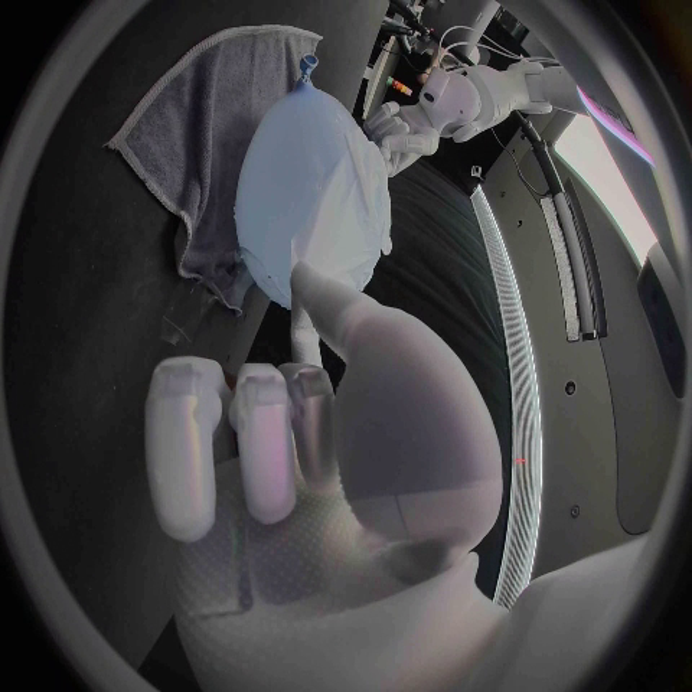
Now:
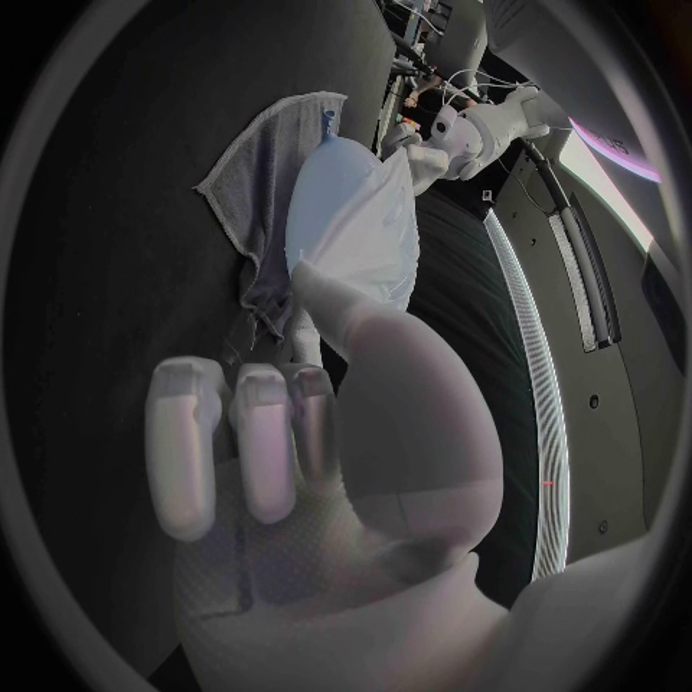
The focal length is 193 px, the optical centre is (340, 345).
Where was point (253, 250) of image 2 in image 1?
[185, 207]
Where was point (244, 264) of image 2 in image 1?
[178, 226]
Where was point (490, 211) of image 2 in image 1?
[478, 187]
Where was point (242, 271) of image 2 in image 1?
[177, 235]
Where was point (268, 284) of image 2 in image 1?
[214, 249]
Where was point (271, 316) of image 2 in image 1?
[220, 285]
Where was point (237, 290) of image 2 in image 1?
[172, 258]
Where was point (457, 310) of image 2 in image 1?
[438, 283]
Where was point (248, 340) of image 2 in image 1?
[194, 316]
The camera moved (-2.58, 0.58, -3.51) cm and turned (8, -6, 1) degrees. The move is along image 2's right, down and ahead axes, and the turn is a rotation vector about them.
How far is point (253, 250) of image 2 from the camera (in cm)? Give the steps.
Match in image 1: (185, 207)
Lens distortion: too large to triangulate
Depth by eye ≈ 16.3 cm
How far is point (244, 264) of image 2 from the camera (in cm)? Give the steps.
Match in image 1: (178, 226)
Lens distortion: too large to triangulate
Depth by eye ≈ 17.7 cm
